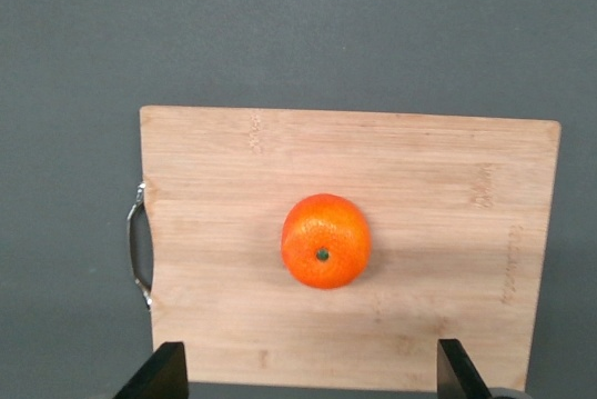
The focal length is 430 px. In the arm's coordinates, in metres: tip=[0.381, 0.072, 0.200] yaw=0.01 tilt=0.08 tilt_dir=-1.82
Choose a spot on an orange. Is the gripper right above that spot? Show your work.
Orange: pixel (326, 240)
Spot straight below the gripper: (330, 260)
Error right in the image: about -0.002 m
Error up in the image: about 0.014 m
Image right, in the arm's axes = (cos(yaw), sin(yaw)) = (cos(0.01), sin(0.01)) = (1.000, 0.010)
Image up, in the arm's axes = (-sin(yaw), cos(yaw)) = (-0.010, 1.000)
Move = error right * image right + error up * image up = -0.002 * (1.000, 0.010) + 0.014 * (-0.010, 1.000) = (-0.002, 0.014) m
Target = tip + move = (0.381, 0.072) + (-0.002, 0.014) = (0.379, 0.086) m
Distance to move = sqrt((-0.002)^2 + 0.014^2) = 0.014 m
Lined up (within 0.02 m)? 0.014 < 0.02, so yes
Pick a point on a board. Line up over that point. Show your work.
Board: pixel (452, 190)
Spot straight below the gripper: (330, 260)
Error right in the image: about 0.097 m
Error up in the image: about 0.040 m
Image right, in the arm's axes = (cos(yaw), sin(yaw)) = (cos(0.01), sin(0.01)) = (1.000, 0.010)
Image up, in the arm's axes = (-sin(yaw), cos(yaw)) = (-0.010, 1.000)
Move = error right * image right + error up * image up = 0.097 * (1.000, 0.010) + 0.040 * (-0.010, 1.000) = (0.097, 0.041) m
Target = tip + move = (0.381, 0.072) + (0.097, 0.041) = (0.478, 0.113) m
Distance to move = sqrt(0.097^2 + 0.041^2) = 0.105 m
Lined up before moving (within 0.02 m)? 0.105 >= 0.02, so no
